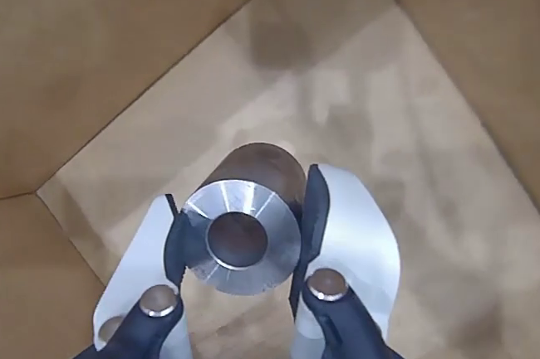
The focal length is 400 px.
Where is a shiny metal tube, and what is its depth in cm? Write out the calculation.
Pixel: (221, 272)
Opposite edges: (185, 214), (298, 222)
Apparent span = sqrt((298 - 185)**2 + (222 - 214)**2) = 113 px
True span ~ 3.2 cm
Depth = focal length * true span / apparent span = 400 * 3.2 / 113 = 11.3 cm
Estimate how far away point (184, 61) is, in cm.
21.0
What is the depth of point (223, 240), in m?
0.116
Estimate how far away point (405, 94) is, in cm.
19.2
